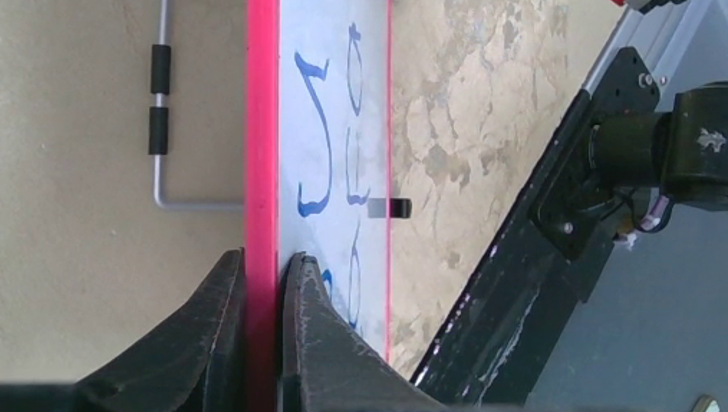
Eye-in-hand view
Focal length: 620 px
1. ok so the spot at (430, 32) and the spot at (572, 75), which one is further away from the camera in this shot
a: the spot at (572, 75)
b: the spot at (430, 32)
a
2. The spot at (85, 46) is how far from the camera?
a: 47.4cm
b: 30.2cm
c: 74.4cm
d: 19.3cm
b
3. Measure how far the spot at (547, 356) and the spot at (565, 295) are from each other.
a: 10.7cm
b: 5.4cm
b
4. What's the camera's distance to the spot at (214, 277)?
a: 20.1cm
b: 12.2cm
b
5. In three-dimensional space, how far apart are the spot at (576, 277) and the spot at (214, 277)?
a: 49.0cm
b: 81.0cm
a
6. If I'm looking through this camera, how far away is the spot at (576, 277)?
a: 20.0cm
b: 56.1cm
c: 28.2cm
d: 39.8cm
b
7. From the camera, how far is the spot at (547, 356)?
a: 12.6cm
b: 6.1cm
c: 26.2cm
d: 54.5cm
d
